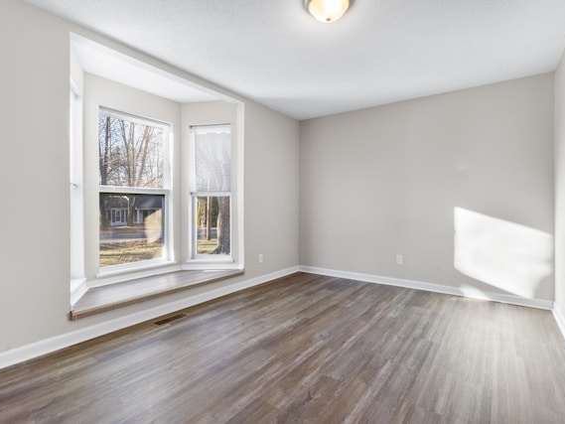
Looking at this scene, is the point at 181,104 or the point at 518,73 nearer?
the point at 518,73

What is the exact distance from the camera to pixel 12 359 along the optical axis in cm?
205

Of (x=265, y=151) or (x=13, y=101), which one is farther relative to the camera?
(x=265, y=151)

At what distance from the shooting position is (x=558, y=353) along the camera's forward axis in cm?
221

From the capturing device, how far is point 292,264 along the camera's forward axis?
4850 millimetres

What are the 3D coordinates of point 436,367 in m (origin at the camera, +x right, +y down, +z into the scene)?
(1.08, 1.09, 2.02)

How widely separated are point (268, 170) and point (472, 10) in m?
2.87

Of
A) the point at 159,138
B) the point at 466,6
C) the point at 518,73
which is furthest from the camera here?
the point at 159,138

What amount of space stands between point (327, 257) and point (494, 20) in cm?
345

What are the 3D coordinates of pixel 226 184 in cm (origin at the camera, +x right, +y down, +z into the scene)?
(-78, -39, 412)

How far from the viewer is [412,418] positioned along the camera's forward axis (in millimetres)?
1535

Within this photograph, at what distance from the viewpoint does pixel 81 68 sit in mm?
3076

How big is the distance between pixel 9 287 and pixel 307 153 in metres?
3.97

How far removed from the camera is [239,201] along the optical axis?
3984 mm

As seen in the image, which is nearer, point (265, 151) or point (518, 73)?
point (518, 73)

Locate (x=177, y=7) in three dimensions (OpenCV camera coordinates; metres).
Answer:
(-0.76, -1.48, 2.12)

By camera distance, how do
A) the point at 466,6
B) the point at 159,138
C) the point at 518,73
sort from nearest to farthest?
the point at 466,6 → the point at 518,73 → the point at 159,138

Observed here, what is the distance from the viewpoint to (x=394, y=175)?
4.06 m

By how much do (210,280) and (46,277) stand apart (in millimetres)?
1571

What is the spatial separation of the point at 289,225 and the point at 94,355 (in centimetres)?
312

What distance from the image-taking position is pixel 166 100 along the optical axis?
155 inches

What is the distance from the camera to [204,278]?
11.4 feet

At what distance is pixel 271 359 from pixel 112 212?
2.62m
